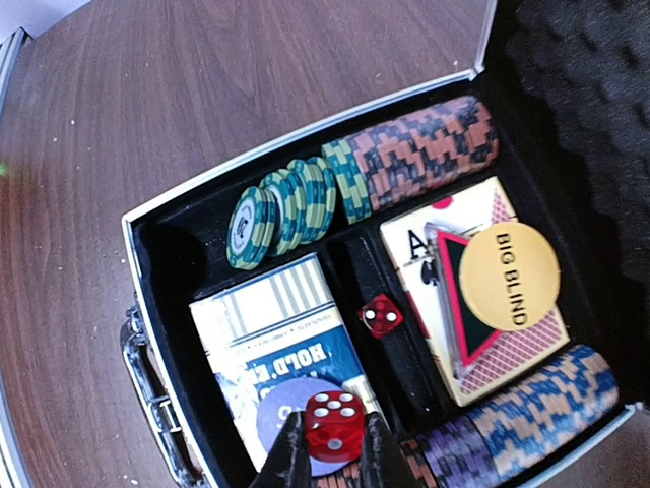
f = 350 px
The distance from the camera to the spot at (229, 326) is 14.9 cm.
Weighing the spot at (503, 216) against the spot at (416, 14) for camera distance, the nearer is the spot at (503, 216).
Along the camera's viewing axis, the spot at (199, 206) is 16.6 cm out.
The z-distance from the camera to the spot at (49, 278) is 19.0 cm.
